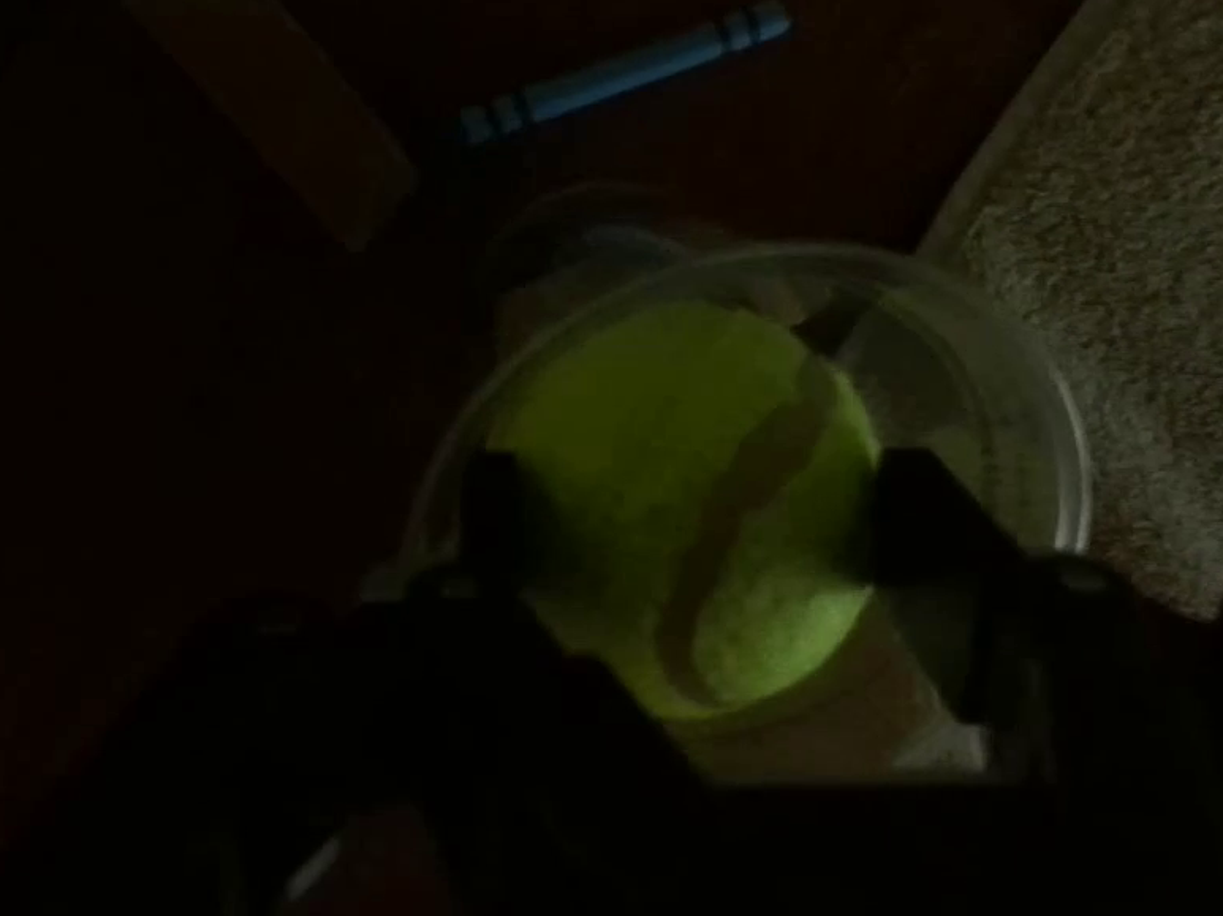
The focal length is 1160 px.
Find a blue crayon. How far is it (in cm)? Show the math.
Pixel: (624, 73)
Endpoints: (458, 134), (787, 14)
Apparent size = √((787 - 458)² + (134 - 14)²) = 350 px
Physical size ≈ 7.5 cm
Distance = focal length × physical size / apparent size = 1160 × 7.5 / 350 = 24.9 cm
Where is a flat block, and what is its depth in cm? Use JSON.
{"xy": [271, 95], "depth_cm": 22.0}
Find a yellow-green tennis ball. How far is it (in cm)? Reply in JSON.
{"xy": [693, 421], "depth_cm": 15.9}
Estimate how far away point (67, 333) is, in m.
0.244
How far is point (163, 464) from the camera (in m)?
0.255
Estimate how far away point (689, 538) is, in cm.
15.6
